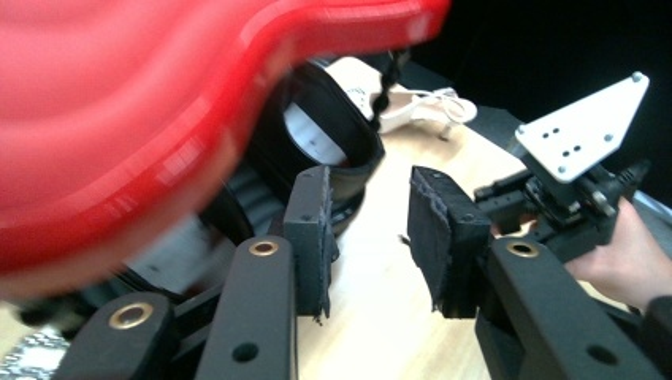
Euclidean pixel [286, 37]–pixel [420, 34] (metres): 0.08
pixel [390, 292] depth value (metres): 0.42
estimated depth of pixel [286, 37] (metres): 0.14
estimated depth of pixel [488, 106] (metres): 1.55
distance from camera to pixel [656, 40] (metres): 1.03
